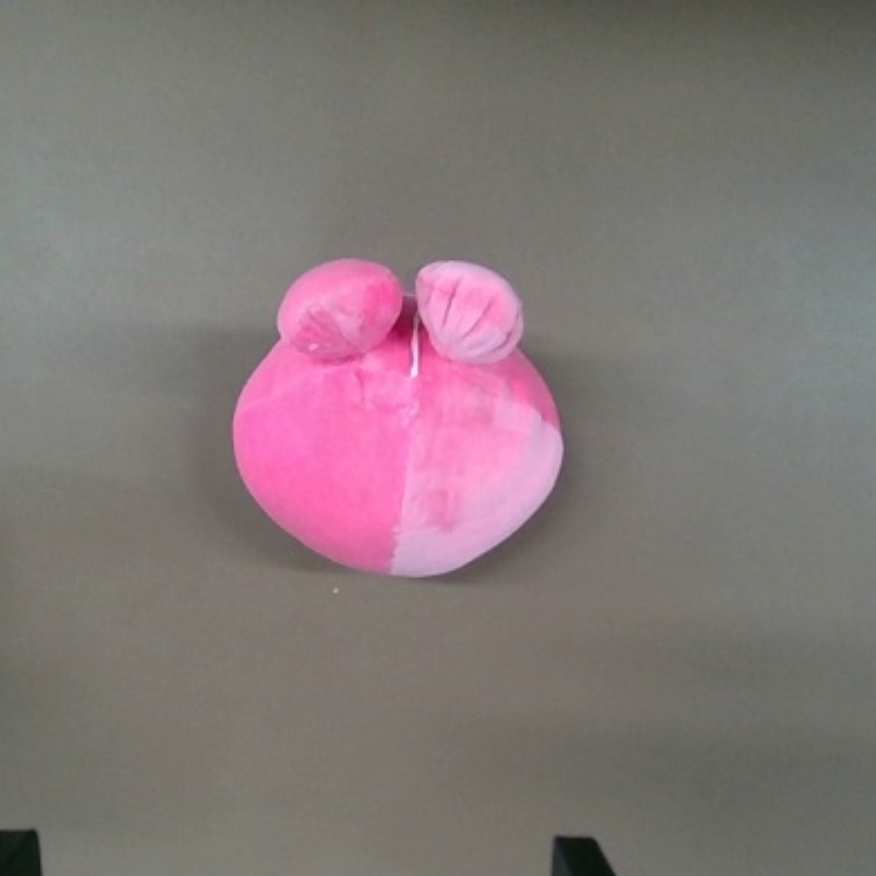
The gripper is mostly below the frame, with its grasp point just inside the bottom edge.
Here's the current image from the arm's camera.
Tell me whether the toy sits left of the fingers.
(a) Yes (b) No
Answer:
(b) No
What is the distance between the camera and the toy?
(a) 17 in (b) 31 in
Answer:
(a) 17 in
